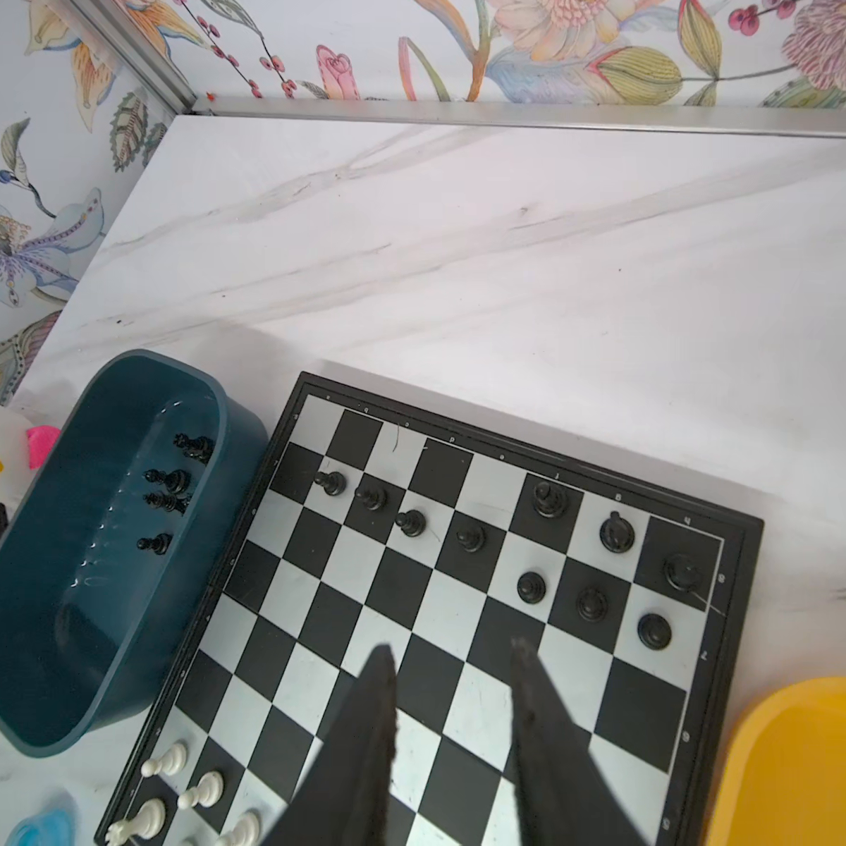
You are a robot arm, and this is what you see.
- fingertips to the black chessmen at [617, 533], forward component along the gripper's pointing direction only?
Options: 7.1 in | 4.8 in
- 4.8 in
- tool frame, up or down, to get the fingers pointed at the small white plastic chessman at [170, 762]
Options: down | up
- down
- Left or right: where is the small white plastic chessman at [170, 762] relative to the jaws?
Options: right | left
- left
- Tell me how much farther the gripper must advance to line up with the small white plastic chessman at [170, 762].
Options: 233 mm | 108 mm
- 108 mm
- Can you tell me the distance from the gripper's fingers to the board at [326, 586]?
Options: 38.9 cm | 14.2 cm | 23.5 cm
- 23.5 cm
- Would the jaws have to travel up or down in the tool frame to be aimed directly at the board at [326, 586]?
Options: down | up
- down
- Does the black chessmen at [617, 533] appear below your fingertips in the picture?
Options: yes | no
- no
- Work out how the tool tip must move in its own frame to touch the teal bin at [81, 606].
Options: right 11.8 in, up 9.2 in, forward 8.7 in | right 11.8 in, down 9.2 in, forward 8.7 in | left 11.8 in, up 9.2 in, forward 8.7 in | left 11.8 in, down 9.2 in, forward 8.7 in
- left 11.8 in, down 9.2 in, forward 8.7 in
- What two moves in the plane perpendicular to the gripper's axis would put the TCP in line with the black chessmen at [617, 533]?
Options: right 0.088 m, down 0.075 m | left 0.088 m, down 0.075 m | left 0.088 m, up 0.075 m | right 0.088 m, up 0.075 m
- right 0.088 m, down 0.075 m
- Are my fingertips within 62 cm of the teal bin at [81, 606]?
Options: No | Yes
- Yes
